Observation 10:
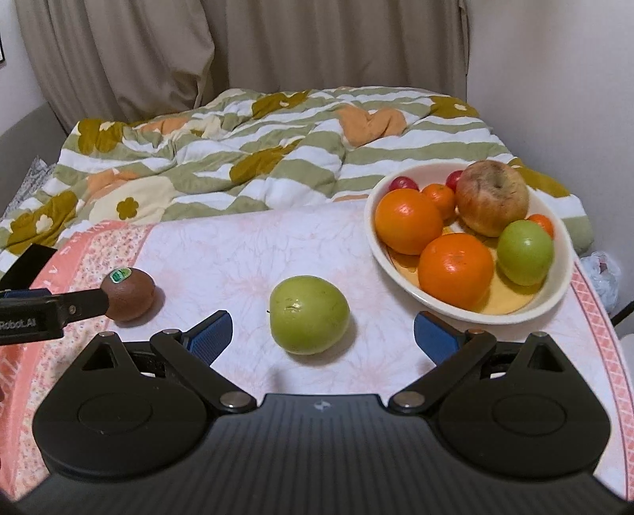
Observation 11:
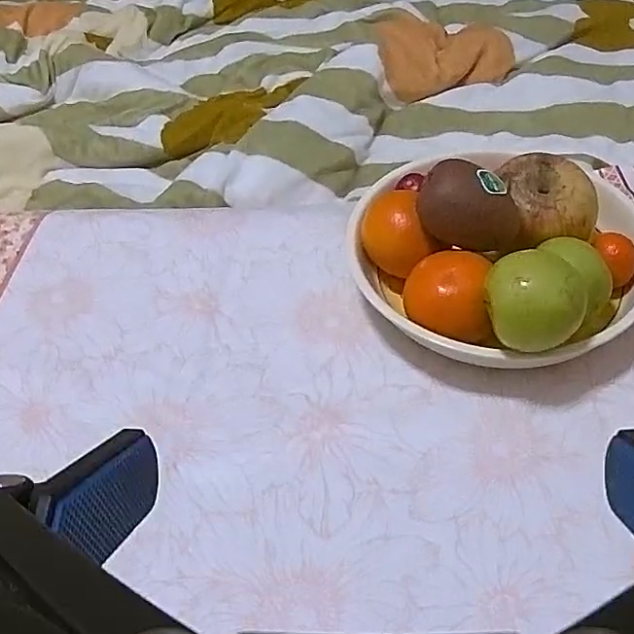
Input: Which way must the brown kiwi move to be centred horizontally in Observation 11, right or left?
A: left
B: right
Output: A
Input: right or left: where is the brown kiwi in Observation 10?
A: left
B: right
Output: A
